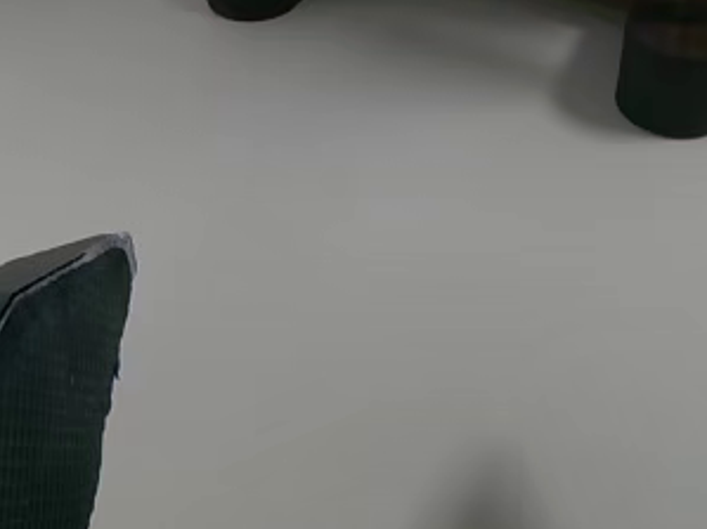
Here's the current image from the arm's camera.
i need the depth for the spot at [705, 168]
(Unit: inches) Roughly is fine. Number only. 7
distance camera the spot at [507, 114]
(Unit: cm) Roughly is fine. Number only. 19
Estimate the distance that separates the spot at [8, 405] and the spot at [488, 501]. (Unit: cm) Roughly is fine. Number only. 8
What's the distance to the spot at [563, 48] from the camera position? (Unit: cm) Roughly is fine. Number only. 20
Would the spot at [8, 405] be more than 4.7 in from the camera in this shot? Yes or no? No.
